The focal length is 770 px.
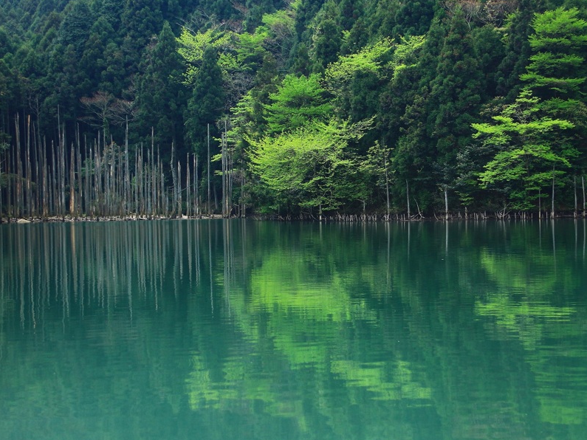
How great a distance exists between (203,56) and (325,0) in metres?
9.74

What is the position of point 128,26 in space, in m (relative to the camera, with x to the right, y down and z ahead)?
(-13.33, -15.63, 62.48)

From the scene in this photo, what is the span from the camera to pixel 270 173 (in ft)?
131

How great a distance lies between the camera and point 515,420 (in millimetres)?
5158

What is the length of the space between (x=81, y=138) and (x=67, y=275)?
48258 millimetres

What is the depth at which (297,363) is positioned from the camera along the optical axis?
272 inches

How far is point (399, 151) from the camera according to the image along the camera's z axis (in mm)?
35446

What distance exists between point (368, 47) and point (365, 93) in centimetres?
242

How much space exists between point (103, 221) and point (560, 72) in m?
27.2

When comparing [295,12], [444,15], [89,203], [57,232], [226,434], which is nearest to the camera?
[226,434]

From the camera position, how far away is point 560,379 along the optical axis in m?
6.08

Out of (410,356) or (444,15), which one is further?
(444,15)

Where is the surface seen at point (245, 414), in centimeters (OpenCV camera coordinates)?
(-34, 140, 553)

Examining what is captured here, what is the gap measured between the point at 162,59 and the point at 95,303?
49.0 m

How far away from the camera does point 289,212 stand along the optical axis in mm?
41593

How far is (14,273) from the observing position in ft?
48.2

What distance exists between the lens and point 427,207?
35.8 meters

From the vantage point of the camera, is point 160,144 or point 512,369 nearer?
point 512,369

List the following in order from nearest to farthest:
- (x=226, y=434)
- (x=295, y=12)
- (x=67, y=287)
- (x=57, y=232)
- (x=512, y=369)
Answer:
(x=226, y=434)
(x=512, y=369)
(x=67, y=287)
(x=57, y=232)
(x=295, y=12)

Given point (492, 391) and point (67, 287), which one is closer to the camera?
point (492, 391)

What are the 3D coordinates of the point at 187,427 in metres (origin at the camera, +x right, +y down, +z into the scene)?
(-0.73, 1.43, 5.30)

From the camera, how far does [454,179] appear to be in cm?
3371

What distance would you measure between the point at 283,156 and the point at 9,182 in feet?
53.8
